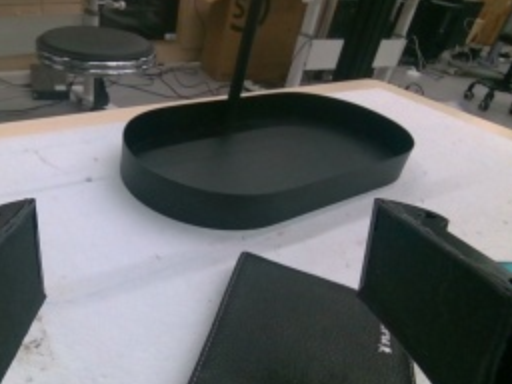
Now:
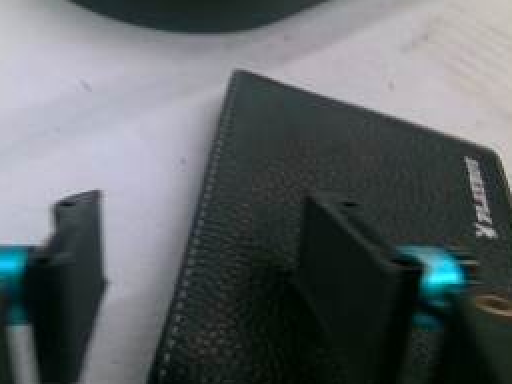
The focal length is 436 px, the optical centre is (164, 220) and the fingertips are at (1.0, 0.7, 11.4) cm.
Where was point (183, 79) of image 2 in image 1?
[213, 255]
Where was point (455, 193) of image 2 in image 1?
[371, 329]
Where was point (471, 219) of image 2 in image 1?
[377, 342]
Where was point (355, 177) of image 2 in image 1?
[308, 316]
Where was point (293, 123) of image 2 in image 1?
[274, 284]
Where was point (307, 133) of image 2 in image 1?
[282, 290]
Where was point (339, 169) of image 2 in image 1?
[299, 311]
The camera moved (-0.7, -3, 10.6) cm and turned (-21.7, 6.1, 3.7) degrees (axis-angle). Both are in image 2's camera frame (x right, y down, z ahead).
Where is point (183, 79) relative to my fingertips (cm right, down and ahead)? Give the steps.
Match in image 1: (213, 255)
Lens distortion: small
Without the rotation = (213, 255) rotated by (21.7, -6.1, -3.7) degrees = (164, 84)
Disparity in x = 164 - 183 = -19 px
Pixels from centre = 164 - 164 = 0 px
Depth = (focal length × move right - pixels from centre × move ahead) / disparity = (436 × (-0.7) - 0 × 10.6) / (-19) = (-305.2 - 0) / (-19) = -305.2 / (-19) = 16.1 cm
Right of the camera = (x - centre x) × depth / focal length = (183 - 164) × 16.1 / 436 = 0.7 cm
Down from the camera = (y - centre y) × depth / focal length = (79 - 220) × 16.1 / 436 = -5.2 cm
From the fingertips = (right, down, depth) - fingertips = (0.7, -5.2, 16.1) - (1.0, 0.7, 11.4) = (-0.3, -5.9, 4.7) cm
Between the fingers? no
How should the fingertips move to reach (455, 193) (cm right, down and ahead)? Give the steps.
Match in image 1: (371, 329)
Lens distortion: small
Without the rotation = (371, 329) rotated by (21.7, -6.1, -3.7) degrees = (315, 149)
Disparity in x = 315 - 455 = -140 px
Pixels from centre = 315 - 164 = 151 px
Depth = (focal length × move right - pixels from centre × move ahead) / disparity = (436 × (-0.7) - 151 × 10.6) / (-140) = (-305.2 - 1600.6) / (-140) = -1905.8 / (-140) = 13.6 cm
Right of the camera = (x - centre x) × depth / focal length = (455 - 164) × 13.6 / 436 = 9.1 cm
Down from the camera = (y - centre y) × depth / focal length = (193 - 220) × 13.6 / 436 = -0.8 cm
From the fingertips = (right, down, depth) - fingertips = (9.1, -0.8, 13.6) - (1.0, 0.7, 11.4) = (8.1, -1.5, 2.2) cm
Between the fingers? no
